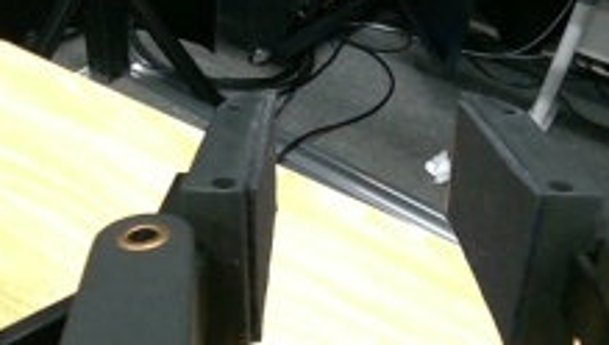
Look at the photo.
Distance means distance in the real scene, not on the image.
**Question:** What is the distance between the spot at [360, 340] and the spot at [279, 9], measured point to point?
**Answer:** 132.5 cm

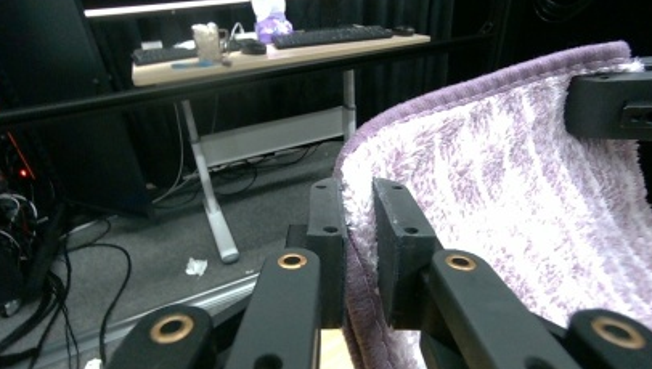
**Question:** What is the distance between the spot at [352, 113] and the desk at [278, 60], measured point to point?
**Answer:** 71.7 cm

